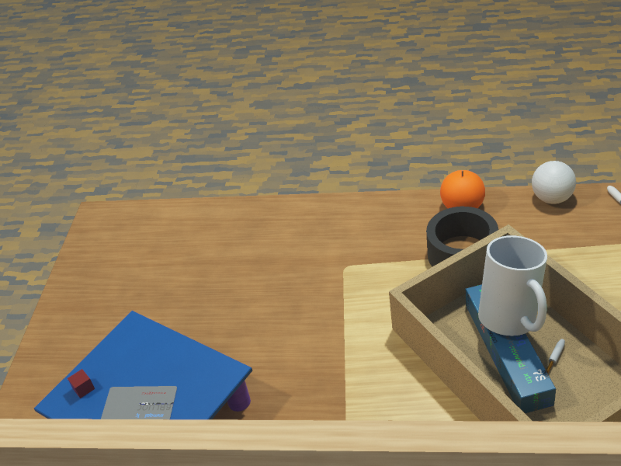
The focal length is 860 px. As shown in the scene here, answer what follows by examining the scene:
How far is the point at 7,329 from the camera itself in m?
2.109

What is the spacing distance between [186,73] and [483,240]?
1.909 meters

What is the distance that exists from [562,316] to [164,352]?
0.523m

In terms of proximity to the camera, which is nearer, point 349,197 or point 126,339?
point 126,339

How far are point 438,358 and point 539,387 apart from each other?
0.126m

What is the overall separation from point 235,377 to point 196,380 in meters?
0.050

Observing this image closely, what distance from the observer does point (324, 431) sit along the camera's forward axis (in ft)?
1.605

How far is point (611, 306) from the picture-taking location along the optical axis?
1050 millimetres

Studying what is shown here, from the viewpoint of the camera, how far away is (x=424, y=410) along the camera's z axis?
1064mm

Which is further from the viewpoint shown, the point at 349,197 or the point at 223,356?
the point at 349,197

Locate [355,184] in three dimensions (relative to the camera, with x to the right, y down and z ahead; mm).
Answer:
(123, -132, 2343)

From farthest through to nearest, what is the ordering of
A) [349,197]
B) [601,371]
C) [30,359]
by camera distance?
[349,197] → [30,359] → [601,371]

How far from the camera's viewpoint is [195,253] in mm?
1325

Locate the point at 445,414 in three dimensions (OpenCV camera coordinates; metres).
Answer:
(0.165, 0.222, 1.056)

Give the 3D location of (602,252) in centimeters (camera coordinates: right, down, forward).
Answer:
(41.3, 2.7, 121.9)

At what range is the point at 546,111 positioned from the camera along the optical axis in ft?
8.111

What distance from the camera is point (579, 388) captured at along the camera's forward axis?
1.055 metres

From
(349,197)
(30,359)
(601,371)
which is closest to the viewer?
(601,371)

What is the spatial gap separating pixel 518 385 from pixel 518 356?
0.045m

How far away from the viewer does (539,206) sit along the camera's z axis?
4.280ft

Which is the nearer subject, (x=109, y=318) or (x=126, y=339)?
(x=126, y=339)

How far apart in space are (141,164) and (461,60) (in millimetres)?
1045

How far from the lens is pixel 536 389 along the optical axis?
3.346ft
